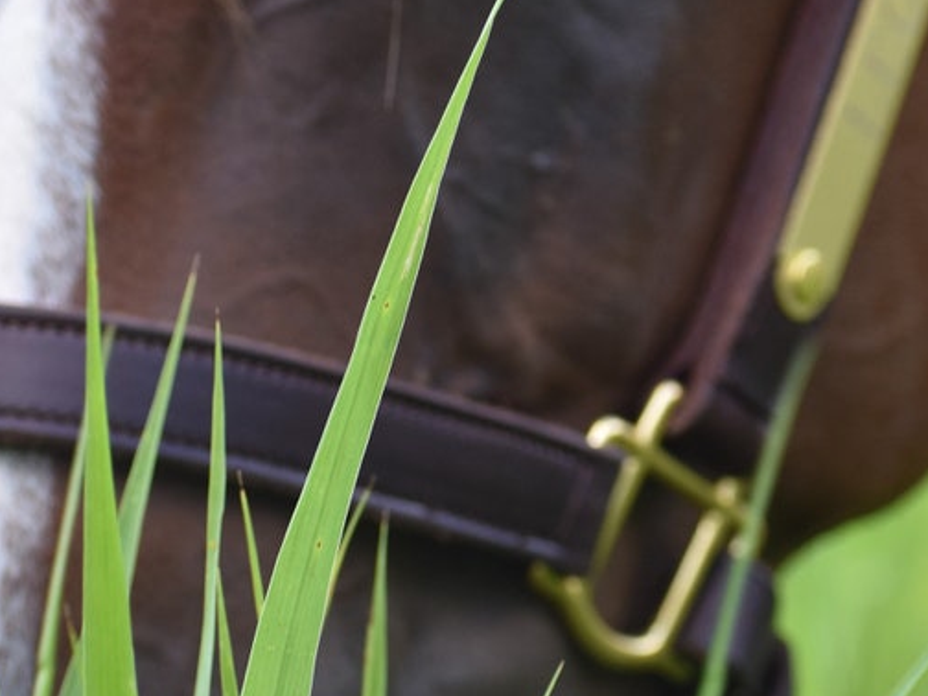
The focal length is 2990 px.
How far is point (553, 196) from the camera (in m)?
0.599
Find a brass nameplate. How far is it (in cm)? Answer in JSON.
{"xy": [877, 58], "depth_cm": 63.8}
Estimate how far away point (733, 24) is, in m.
0.626
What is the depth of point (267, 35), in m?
0.574
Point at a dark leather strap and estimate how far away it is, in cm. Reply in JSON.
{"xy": [260, 407], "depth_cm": 55.3}
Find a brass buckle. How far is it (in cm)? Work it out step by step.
Pixel: (614, 520)
Opposite edges: (617, 667), (680, 385)
Span in the image = sqrt((680 - 617)**2 + (667 - 385)**2) = 289 px
Physical span ~ 5.9 cm
Distance from the camera = focal length * physical span / span in the image = 2990 * 5.9 / 289 = 61.0 cm
